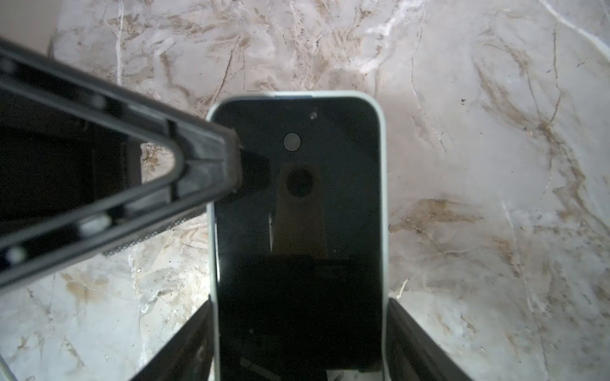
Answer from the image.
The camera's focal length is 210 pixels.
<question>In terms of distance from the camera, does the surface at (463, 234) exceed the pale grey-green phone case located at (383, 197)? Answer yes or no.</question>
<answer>Yes.</answer>
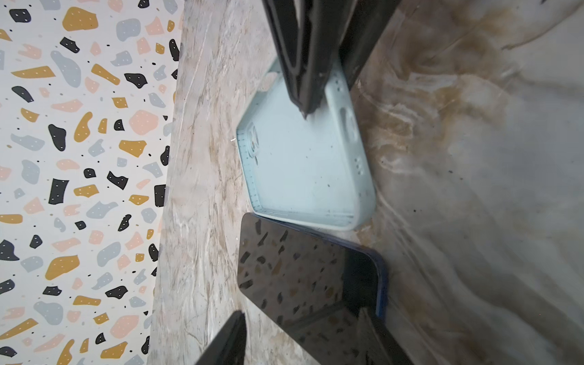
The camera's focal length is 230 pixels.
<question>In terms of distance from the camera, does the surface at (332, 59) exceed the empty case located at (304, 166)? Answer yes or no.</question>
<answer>No.</answer>
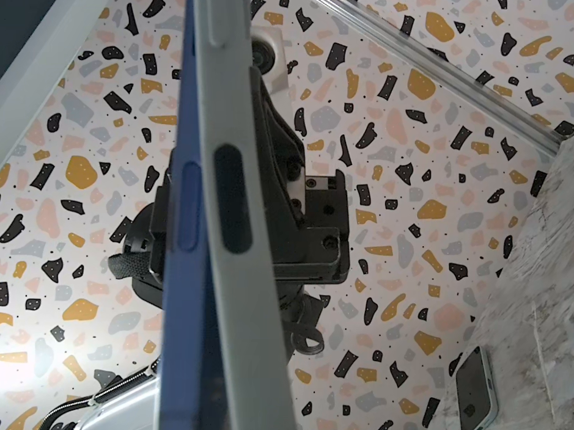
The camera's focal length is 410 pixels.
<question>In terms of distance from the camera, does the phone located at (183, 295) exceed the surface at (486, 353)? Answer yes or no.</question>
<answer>No.</answer>
